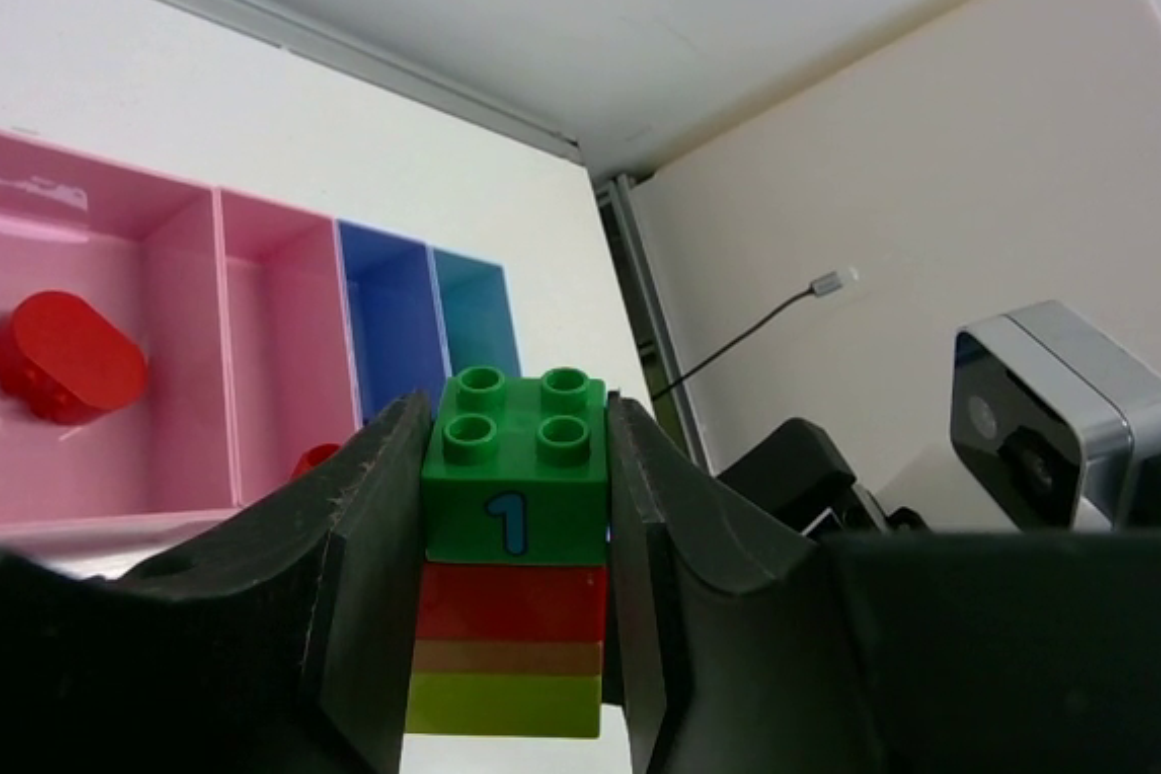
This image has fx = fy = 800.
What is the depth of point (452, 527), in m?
0.129
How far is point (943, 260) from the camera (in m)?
0.872
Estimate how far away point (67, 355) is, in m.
0.349
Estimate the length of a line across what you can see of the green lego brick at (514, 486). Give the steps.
Real size ≈ 3.4 cm
Endpoints: (514, 379), (514, 562)
Size in the image = 562 − 379 = 183 px
